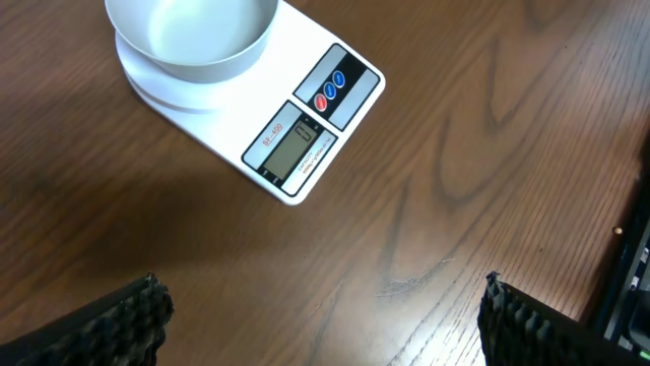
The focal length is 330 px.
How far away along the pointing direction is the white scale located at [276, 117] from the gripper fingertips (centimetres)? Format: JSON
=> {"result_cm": 20.6}
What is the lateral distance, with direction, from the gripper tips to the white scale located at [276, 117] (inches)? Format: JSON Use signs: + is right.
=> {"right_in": -1.7}
